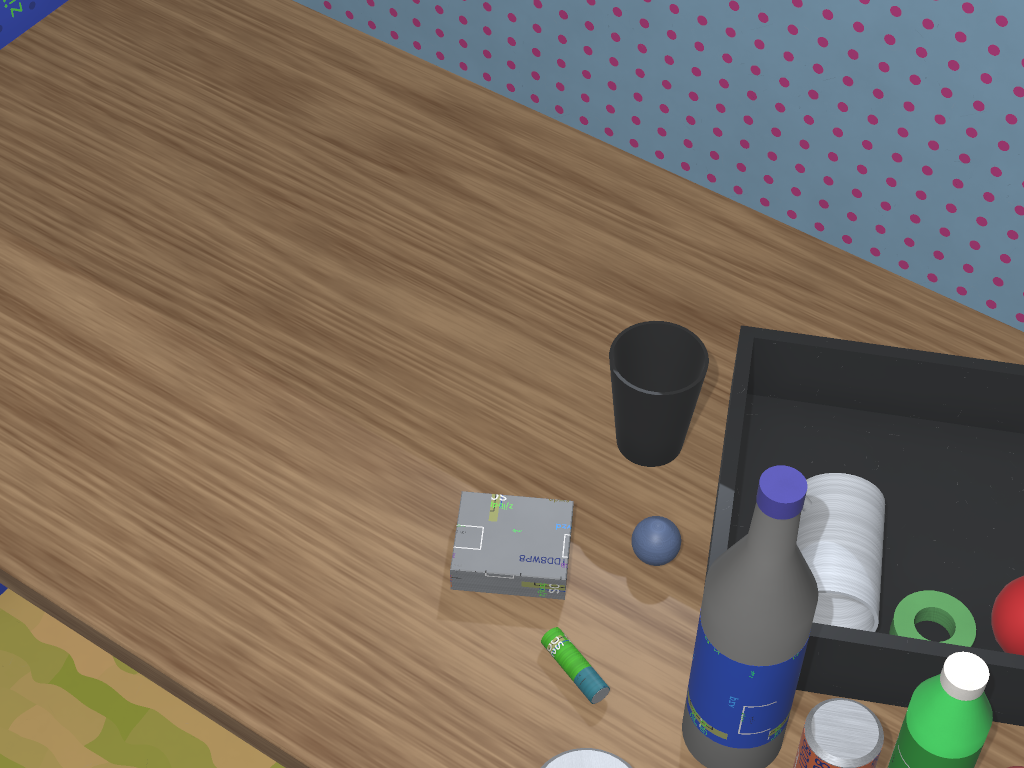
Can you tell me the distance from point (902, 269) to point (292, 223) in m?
0.598

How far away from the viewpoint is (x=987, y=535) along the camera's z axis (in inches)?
58.43

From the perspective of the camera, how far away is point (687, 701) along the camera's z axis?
132.9 cm

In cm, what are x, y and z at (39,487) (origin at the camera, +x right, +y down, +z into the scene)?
(-39.1, 8.6, 150.6)

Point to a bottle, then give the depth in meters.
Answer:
(752, 634), 1.201 meters

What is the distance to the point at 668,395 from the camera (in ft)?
4.732

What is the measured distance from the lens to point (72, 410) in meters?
1.561

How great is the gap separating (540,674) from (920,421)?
415 mm

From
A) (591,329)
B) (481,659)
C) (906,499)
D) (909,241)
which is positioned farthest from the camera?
(909,241)

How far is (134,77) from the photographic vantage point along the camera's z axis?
1851mm

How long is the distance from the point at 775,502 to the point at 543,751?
0.329 metres

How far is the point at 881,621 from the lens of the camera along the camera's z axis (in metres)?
1.428

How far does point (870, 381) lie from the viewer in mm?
1541

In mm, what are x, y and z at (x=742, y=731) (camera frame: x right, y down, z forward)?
(164, 247, 1292)

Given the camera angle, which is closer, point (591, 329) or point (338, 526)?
point (338, 526)

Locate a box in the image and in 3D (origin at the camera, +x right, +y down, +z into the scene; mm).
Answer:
[512, 545], at (0, 128, 1439)

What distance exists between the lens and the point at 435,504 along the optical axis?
1501 millimetres

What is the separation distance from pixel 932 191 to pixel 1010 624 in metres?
0.498

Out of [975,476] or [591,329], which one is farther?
[591,329]
